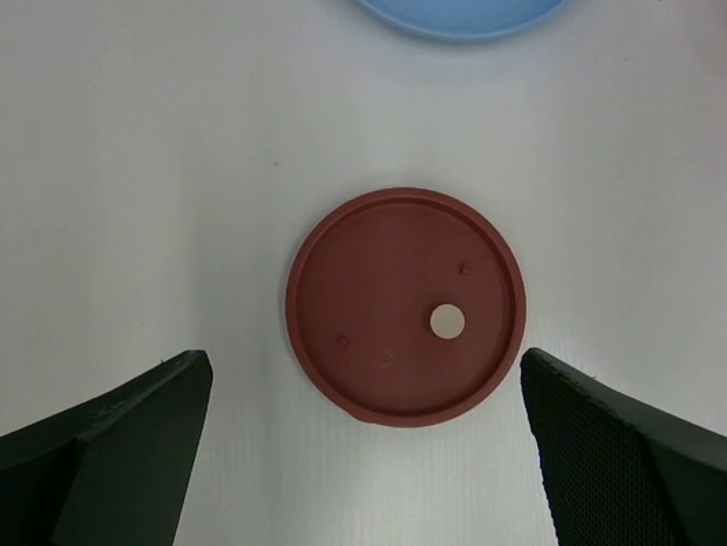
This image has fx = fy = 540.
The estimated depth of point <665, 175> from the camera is 35.4 cm.
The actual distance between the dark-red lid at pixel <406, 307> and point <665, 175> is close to 19.4 cm.
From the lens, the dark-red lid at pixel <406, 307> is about 32.8 cm away.
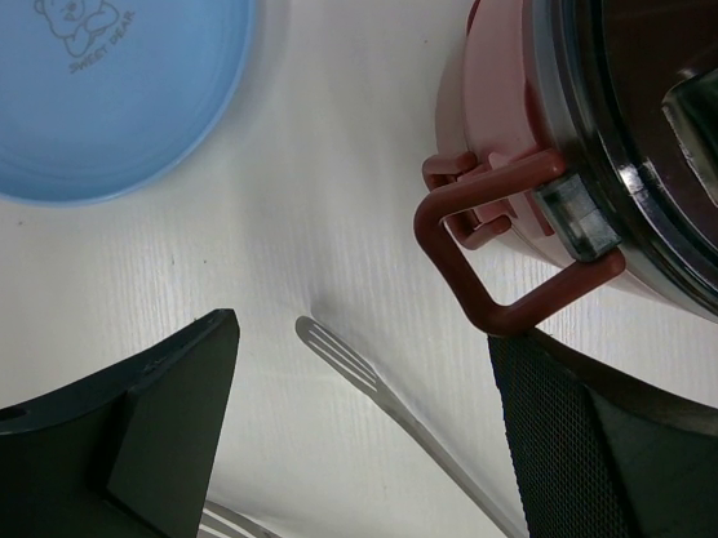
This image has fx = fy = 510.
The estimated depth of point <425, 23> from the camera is 25.9 cm.
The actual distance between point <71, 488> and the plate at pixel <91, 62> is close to 25.5 cm.
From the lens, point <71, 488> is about 6.8 cm away.
